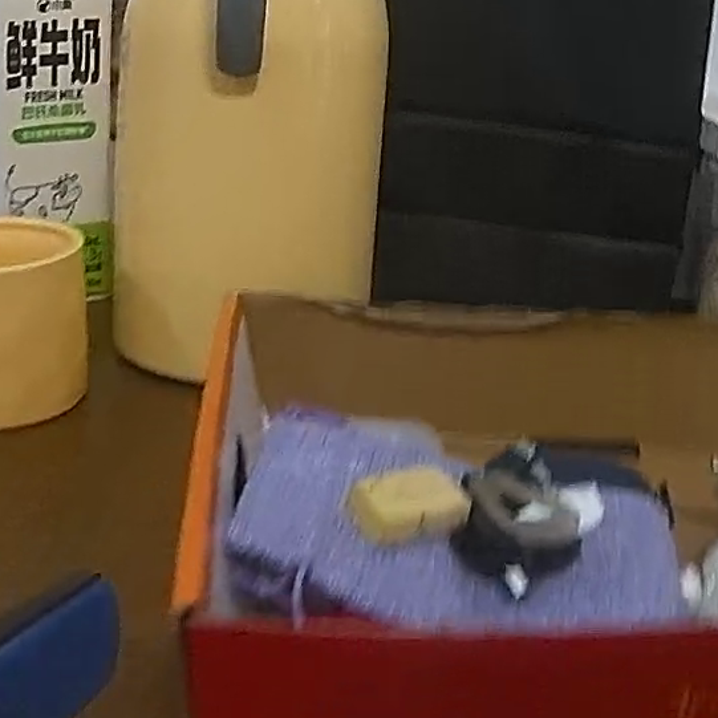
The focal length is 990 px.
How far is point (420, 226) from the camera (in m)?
0.61
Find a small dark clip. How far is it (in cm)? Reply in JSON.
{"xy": [516, 518], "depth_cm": 30.2}
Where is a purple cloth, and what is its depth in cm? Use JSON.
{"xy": [337, 524], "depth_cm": 28.6}
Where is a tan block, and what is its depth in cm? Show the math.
Location: (406, 504)
Endpoints: (350, 514), (466, 494)
Apparent size = √((466 − 350)² + (514 − 494)²) = 118 px
True size ≈ 3.7 cm
Distance from the camera = focal length × true size ÷ apparent size = 990 × 3.7 ÷ 118 = 31.0 cm
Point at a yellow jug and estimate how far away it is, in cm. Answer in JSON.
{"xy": [251, 112], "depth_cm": 44.4}
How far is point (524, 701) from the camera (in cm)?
22.2
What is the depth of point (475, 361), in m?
0.44
